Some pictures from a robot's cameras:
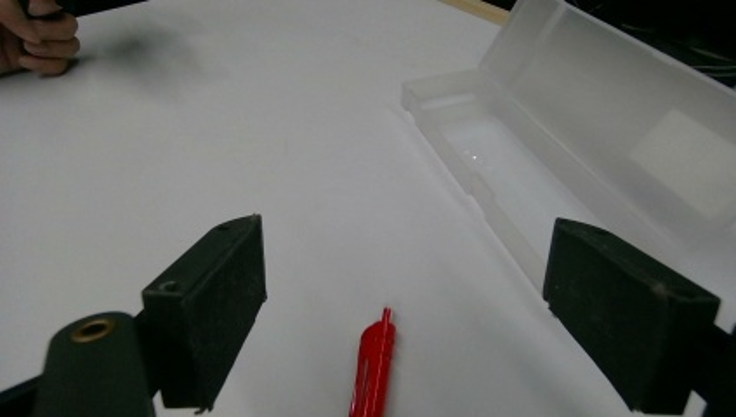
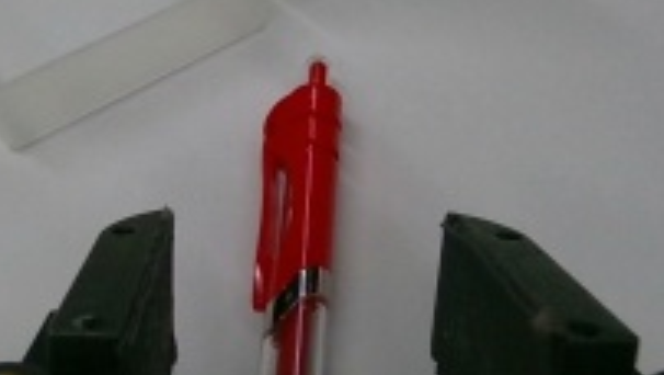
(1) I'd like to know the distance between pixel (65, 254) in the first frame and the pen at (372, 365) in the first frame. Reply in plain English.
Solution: roughly 19.5 cm
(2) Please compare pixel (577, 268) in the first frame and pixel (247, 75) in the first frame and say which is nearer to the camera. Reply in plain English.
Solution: Pixel (577, 268) in the first frame, by the look of it.
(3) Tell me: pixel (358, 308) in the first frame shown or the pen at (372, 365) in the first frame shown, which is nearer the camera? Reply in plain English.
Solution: The pen at (372, 365) in the first frame shown, by the look of it.
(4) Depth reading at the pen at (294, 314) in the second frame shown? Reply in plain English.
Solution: Roughly 12.6 cm from the viewpoint.
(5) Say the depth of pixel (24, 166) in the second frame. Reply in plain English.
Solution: About 15.0 cm from the camera.
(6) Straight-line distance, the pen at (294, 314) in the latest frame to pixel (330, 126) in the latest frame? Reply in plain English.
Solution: Just about 4.2 cm.
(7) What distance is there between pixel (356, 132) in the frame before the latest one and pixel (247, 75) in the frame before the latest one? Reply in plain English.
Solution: About 14.0 cm, straight-line.
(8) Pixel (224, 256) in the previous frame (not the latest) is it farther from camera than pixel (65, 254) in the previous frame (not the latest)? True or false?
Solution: false
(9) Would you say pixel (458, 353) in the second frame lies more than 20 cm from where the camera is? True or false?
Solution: false
